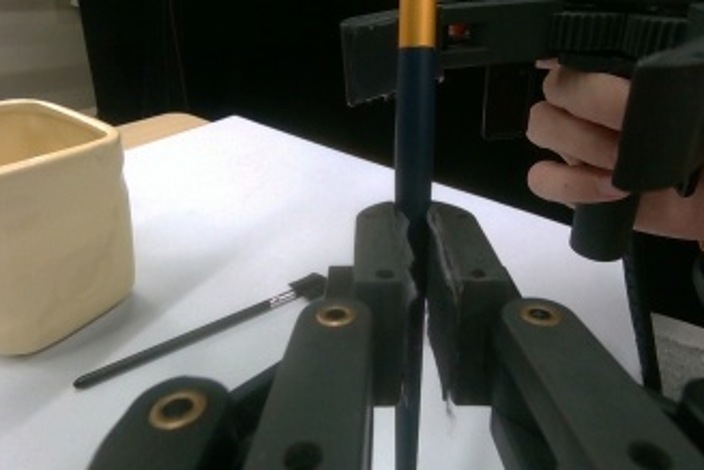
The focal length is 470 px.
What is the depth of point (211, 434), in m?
0.052
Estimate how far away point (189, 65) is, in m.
1.338
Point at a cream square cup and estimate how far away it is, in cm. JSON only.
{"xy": [24, 230], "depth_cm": 21.0}
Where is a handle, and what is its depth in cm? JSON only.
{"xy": [602, 219], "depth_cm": 18.9}
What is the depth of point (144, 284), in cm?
30.8
